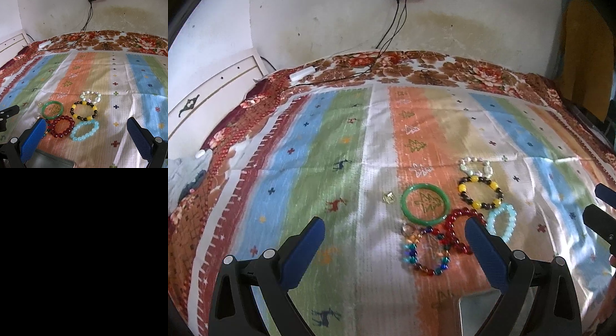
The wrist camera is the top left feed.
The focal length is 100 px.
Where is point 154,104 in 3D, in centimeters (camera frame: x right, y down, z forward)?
(22.5, 6.1, 26.3)

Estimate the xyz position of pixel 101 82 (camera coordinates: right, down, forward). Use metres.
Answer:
(0.067, -0.005, 0.386)

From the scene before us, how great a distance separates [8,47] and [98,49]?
975 mm

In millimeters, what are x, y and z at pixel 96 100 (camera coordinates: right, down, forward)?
(39, 53, 313)

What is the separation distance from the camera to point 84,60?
57.1cm

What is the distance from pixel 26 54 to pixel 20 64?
215 millimetres

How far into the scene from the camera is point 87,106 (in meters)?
0.307

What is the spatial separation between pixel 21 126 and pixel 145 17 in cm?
118.5

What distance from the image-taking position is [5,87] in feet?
1.561

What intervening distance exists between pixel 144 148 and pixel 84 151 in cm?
17.4

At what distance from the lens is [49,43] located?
0.968 metres

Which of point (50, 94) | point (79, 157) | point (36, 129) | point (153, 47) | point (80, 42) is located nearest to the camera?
point (36, 129)

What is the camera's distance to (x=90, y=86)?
0.376 meters

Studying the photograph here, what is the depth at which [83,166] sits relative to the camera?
0.534 ft

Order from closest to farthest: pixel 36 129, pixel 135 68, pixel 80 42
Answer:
1. pixel 36 129
2. pixel 135 68
3. pixel 80 42

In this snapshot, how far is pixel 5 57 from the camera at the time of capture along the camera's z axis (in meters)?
0.805

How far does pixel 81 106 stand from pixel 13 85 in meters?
0.433

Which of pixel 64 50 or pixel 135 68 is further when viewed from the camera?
pixel 64 50

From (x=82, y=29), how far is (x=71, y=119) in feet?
3.106

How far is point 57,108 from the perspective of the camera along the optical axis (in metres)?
0.313

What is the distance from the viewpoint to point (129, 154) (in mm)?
162

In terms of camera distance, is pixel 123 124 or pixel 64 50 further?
pixel 64 50
